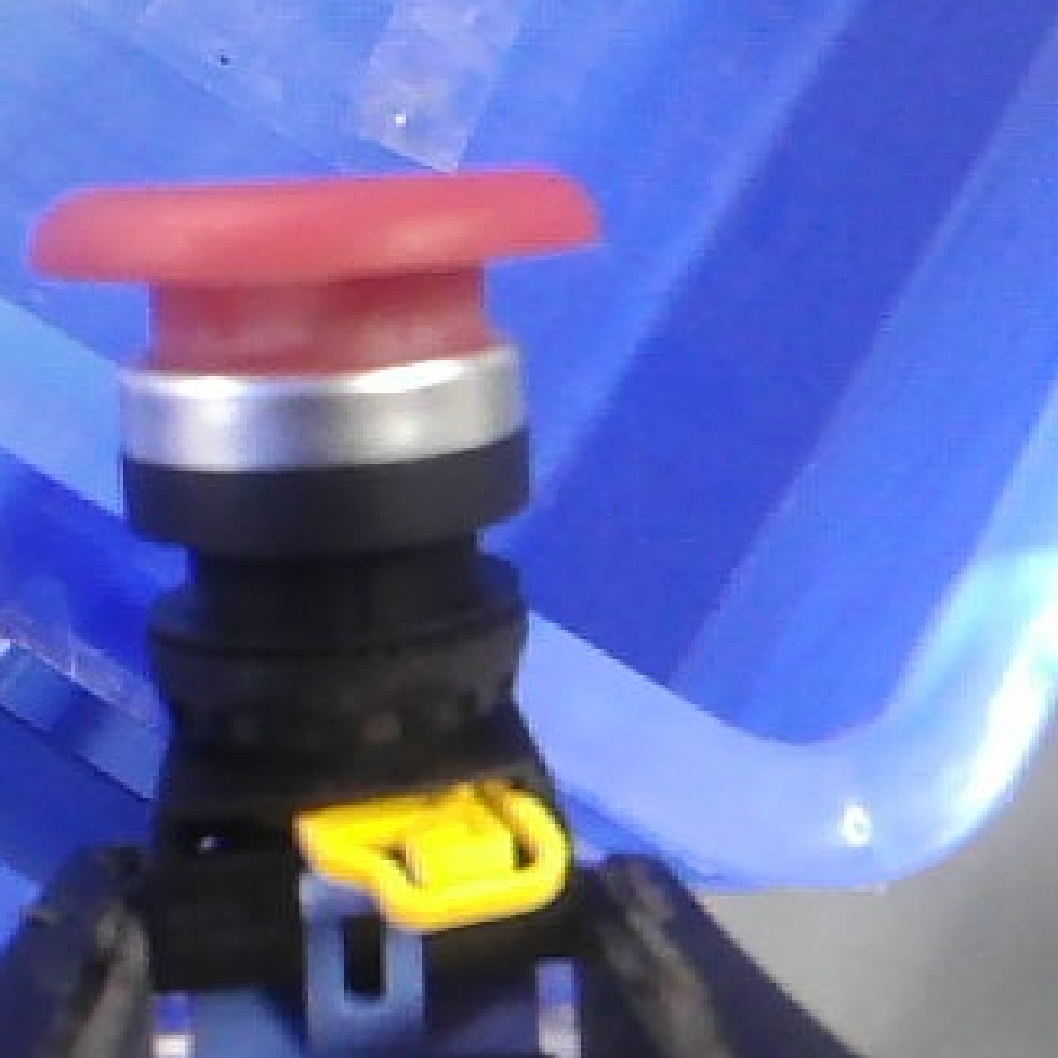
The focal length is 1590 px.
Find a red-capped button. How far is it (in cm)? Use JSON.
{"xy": [277, 274], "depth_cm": 10.0}
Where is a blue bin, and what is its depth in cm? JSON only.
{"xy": [942, 160], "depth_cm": 40.7}
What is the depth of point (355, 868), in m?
0.107
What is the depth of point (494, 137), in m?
0.400
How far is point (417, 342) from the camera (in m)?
0.105
